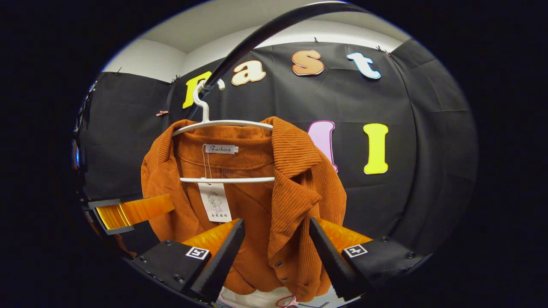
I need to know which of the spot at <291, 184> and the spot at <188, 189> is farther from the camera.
the spot at <188, 189>

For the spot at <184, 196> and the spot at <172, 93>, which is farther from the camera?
The spot at <172, 93>, it's more distant.

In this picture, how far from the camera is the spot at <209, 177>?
It's 201 mm away.

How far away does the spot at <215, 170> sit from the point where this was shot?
Roughly 203 mm from the viewpoint.

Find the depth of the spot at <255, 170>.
That's 207 mm.

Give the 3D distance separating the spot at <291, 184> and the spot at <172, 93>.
About 1255 mm.

